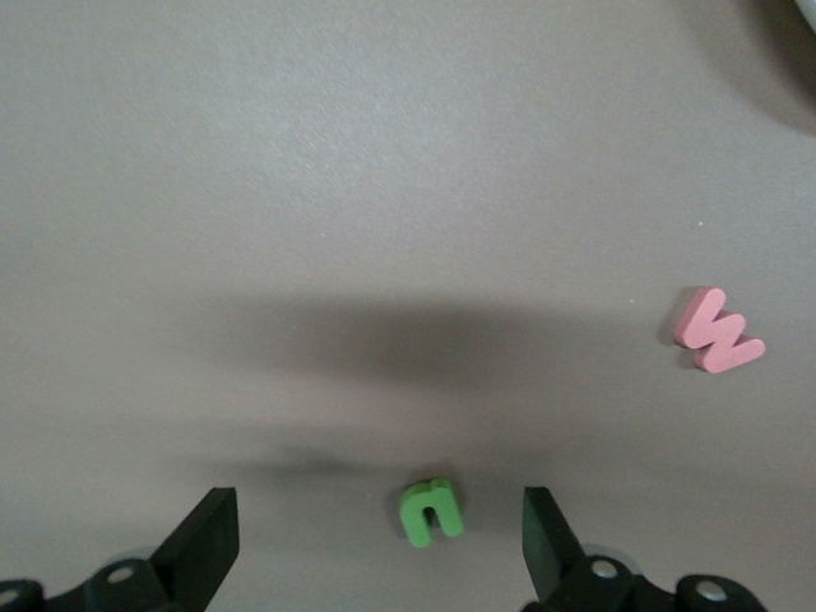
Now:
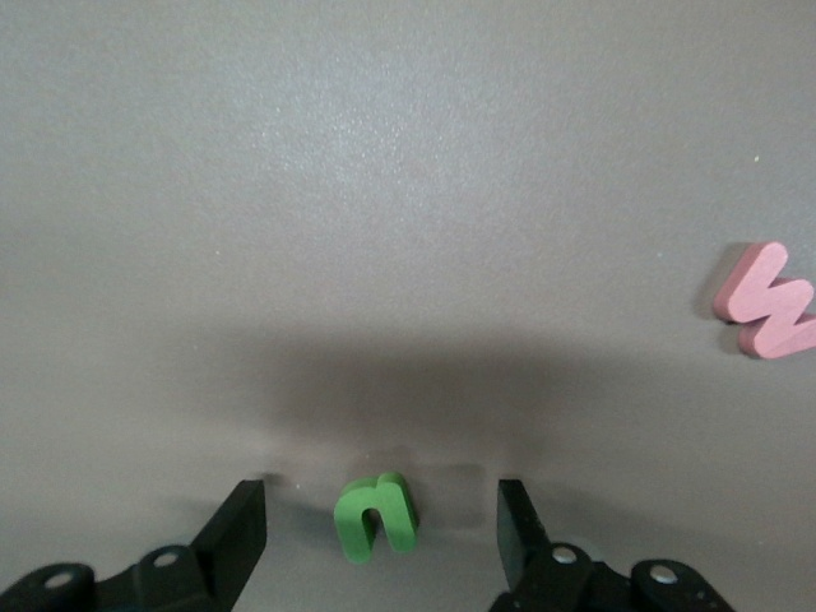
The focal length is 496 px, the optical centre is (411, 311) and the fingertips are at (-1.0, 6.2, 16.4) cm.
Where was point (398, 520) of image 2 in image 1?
[450, 516]
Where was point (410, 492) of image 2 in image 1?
[456, 493]
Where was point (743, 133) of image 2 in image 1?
[689, 203]
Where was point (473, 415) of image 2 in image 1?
[499, 430]
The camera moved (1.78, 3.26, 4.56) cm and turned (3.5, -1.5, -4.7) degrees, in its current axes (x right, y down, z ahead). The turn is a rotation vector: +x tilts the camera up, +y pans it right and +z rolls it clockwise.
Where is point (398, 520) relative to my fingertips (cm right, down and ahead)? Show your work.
In image 1: (450, 516)
Lens distortion: small
Without the rotation = (450, 516) rotated by (-3.5, 1.5, 4.7) degrees = (446, 556)
Disparity in x = 446 − 398 = 48 px
Pixels from centre = 446 − 411 = 35 px
Depth = (focal length × move right − pixels from centre × move ahead) / disparity = (496 × 1.78 − 35 × 4.56) / 48 = (882.88 − 159.6) / 48 = 723.28 / 48 = 15.1 cm
Right of the camera = (x − centre x) × depth / focal length = (398 − 411) × 15.1 / 496 = -0.4 cm
Down from the camera = (y − centre y) × depth / focal length = (520 − 311) × 15.1 / 496 = 6.4 cm
From the fingertips = (right, down, depth) − fingertips = (-0.4, 6.4, 15.1) − (-1.0, 6.2, 16.4) = (0.6, 0.2, -1.3) cm
Between the fingers? yes
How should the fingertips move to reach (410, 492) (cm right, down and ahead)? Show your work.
In image 1: (456, 493)
Lens distortion: small
Without the rotation = (456, 493) rotated by (-3.5, 1.5, 4.7) degrees = (454, 532)
Disparity in x = 454 − 410 = 44 px
Pixels from centre = 454 − 411 = 43 px
Depth = (focal length × move right − pixels from centre × move ahead) / disparity = (496 × 1.78 − 43 × 4.56) / 44 = (882.88 − 196.08) / 44 = 686.8 / 44 = 15.6 cm
Right of the camera = (x − centre x) × depth / focal length = (410 − 411) × 15.6 / 496 = 0.0 cm
Down from the camera = (y − centre y) × depth / focal length = (492 − 311) × 15.6 / 496 = 5.7 cm
From the fingertips = (right, down, depth) − fingertips = (0.0, 5.7, 15.6) − (-1.0, 6.2, 16.4) = (1.0, -0.5, -0.8) cm
Between the fingers? yes
